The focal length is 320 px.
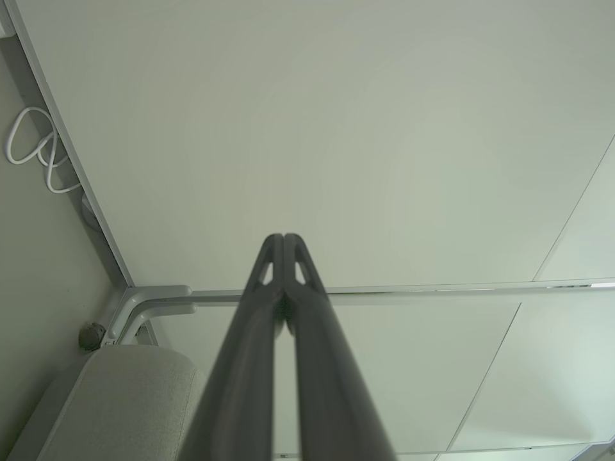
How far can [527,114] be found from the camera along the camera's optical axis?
652 millimetres

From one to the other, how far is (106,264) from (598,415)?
6.767 feet

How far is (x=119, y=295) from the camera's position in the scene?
0.909 m

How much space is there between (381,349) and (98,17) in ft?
3.668

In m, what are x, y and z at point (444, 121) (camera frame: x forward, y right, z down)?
(0.652, 0.287, -0.229)

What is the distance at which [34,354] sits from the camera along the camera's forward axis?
1.937 ft

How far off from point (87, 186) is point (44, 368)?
15.80 inches

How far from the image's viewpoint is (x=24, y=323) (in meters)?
0.574

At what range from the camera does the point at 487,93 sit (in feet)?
2.047

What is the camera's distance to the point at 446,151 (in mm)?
691

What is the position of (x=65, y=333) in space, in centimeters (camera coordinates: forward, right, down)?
(68.2, -55.5, 23.8)

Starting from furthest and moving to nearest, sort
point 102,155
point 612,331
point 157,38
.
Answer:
point 612,331 > point 102,155 > point 157,38

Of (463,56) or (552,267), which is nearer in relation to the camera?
(463,56)

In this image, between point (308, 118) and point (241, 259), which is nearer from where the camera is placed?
point (308, 118)

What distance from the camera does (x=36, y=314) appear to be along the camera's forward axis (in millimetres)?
603

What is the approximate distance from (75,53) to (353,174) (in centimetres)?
59.7

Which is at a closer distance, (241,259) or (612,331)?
(241,259)

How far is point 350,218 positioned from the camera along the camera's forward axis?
2.552ft

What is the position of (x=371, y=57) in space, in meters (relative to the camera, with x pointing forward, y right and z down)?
(0.575, 0.122, -0.326)

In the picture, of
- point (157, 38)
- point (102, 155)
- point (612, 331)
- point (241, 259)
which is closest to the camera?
point (157, 38)

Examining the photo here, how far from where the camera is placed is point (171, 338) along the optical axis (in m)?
1.003

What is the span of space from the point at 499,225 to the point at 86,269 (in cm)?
106.6

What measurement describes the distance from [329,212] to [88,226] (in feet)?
2.079
